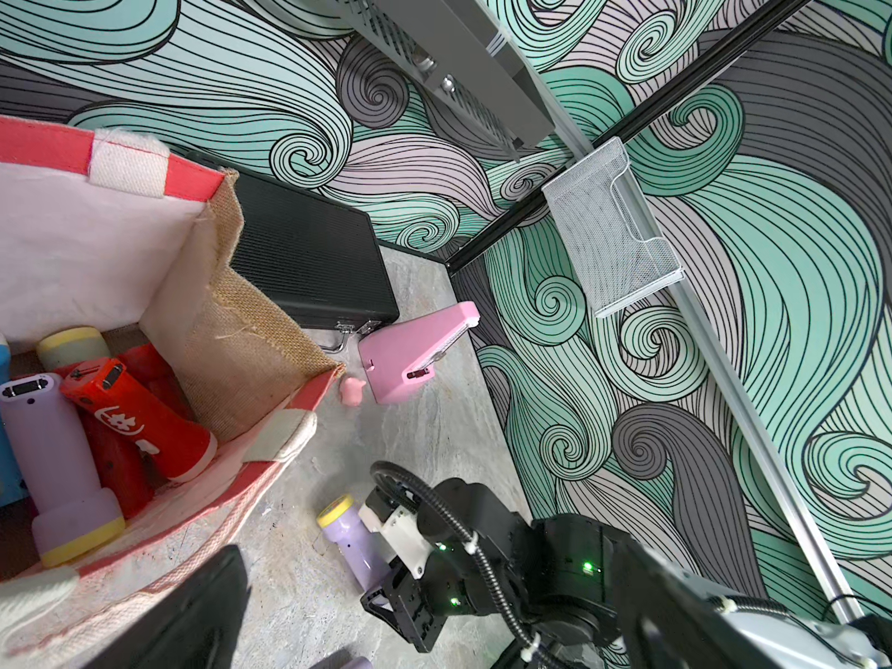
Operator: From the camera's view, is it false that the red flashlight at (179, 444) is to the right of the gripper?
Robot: yes
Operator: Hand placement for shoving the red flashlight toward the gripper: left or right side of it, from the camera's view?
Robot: left
